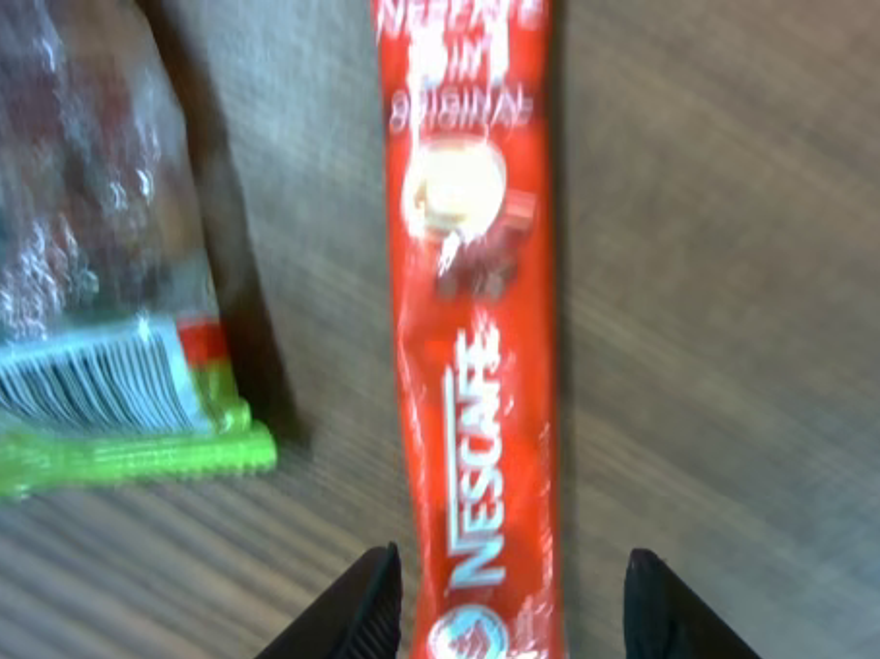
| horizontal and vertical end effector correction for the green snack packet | 3 inches to the left; 1 inch up. |
